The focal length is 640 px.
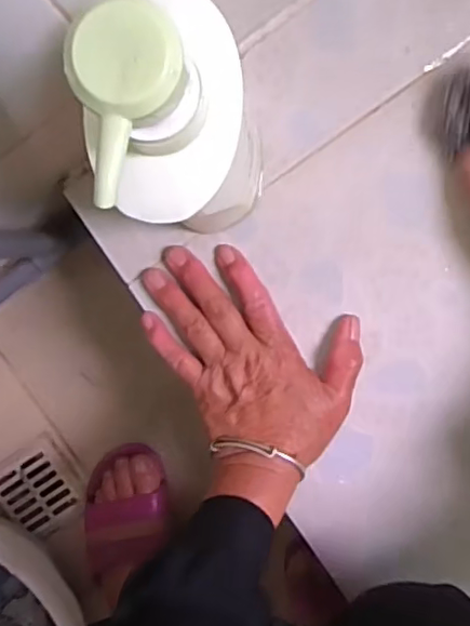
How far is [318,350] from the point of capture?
456 millimetres

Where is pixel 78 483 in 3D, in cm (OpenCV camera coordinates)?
(-16.5, 18.0, 66.8)

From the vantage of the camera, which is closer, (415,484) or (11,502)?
(415,484)

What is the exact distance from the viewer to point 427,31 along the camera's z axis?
42.8 centimetres

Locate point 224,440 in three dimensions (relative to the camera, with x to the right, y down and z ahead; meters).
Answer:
(-0.007, 0.087, 0.435)

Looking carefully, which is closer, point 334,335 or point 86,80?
point 86,80

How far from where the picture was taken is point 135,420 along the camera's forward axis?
671 mm

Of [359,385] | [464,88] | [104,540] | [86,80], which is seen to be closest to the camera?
[86,80]

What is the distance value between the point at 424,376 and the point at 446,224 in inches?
4.17

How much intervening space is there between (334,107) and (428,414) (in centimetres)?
22.2

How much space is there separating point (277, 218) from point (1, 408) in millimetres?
406

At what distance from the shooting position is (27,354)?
65.7 centimetres

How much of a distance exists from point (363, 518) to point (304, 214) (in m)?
0.223

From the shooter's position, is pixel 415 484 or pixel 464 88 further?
pixel 415 484

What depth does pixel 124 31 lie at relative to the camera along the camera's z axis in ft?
0.545

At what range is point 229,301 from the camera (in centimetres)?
43.4

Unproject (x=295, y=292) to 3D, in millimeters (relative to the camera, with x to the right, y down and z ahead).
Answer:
(42, -14, 453)

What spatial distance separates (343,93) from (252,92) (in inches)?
2.38

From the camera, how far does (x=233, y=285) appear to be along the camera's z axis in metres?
0.434

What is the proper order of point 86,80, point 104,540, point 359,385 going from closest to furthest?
point 86,80 < point 359,385 < point 104,540

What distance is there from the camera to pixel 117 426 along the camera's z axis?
66.9 centimetres

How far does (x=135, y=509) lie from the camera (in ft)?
2.117

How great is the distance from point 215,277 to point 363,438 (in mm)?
157
